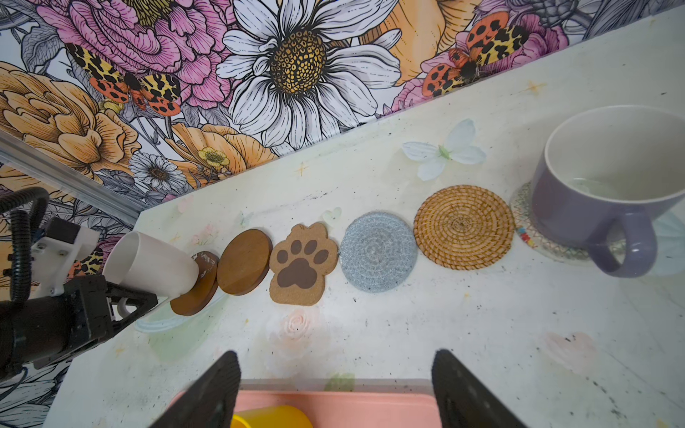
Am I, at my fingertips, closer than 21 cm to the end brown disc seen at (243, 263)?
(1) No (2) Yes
1
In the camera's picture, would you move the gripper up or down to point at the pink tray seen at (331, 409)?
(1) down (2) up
1
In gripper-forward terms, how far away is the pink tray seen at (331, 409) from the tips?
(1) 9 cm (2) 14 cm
1
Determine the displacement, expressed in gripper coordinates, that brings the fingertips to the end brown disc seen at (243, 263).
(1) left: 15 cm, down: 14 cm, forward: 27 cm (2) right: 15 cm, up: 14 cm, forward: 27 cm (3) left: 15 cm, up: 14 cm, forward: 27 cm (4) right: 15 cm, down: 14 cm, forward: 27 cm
1
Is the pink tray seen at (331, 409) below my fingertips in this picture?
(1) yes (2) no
1
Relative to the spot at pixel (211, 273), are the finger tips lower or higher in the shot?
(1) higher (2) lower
2
